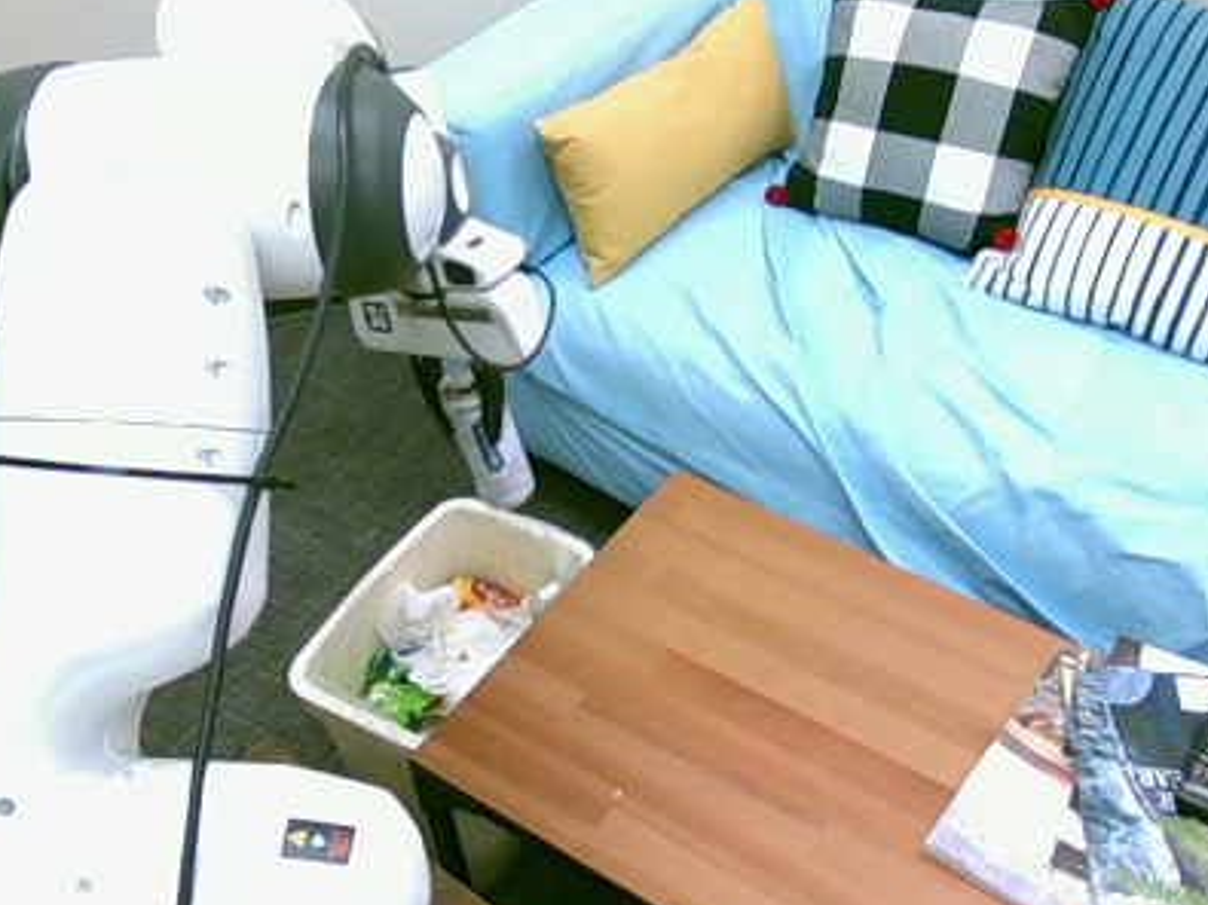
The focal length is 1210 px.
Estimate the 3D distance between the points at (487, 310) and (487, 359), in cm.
5.6
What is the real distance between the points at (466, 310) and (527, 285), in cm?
6.1
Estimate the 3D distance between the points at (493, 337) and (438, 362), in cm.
10.0
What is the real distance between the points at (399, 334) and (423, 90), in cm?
23.6
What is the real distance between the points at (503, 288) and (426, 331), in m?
0.109
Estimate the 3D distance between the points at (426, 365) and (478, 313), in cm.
10.4
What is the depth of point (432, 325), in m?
1.099
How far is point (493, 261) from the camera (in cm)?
102.2
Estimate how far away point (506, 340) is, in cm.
106.5
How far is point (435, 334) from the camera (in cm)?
110.4
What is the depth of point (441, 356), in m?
1.151
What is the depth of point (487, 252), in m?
1.028
